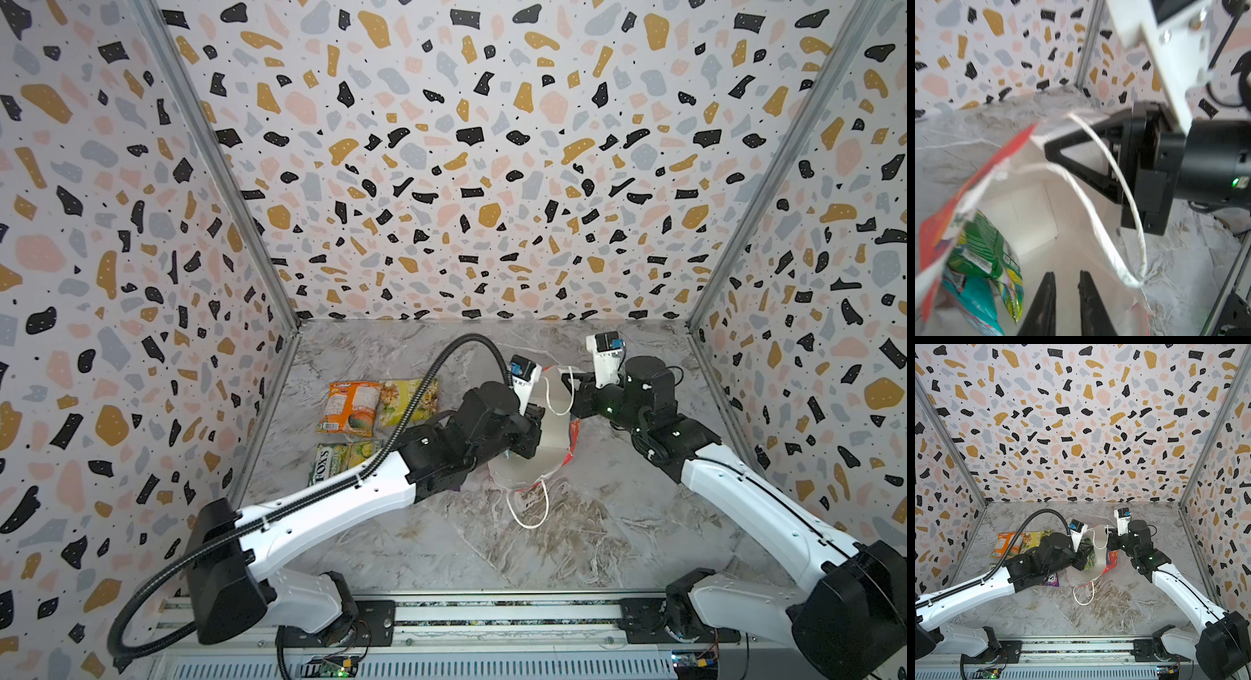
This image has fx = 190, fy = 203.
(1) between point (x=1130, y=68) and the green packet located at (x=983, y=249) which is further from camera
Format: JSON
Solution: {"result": "point (x=1130, y=68)"}
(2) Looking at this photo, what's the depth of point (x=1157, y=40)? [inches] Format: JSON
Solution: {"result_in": 4.3}
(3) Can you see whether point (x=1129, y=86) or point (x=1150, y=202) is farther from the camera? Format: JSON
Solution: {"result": "point (x=1129, y=86)"}
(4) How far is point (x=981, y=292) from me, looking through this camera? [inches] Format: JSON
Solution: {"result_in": 7.9}
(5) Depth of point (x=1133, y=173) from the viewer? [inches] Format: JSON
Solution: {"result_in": 5.5}
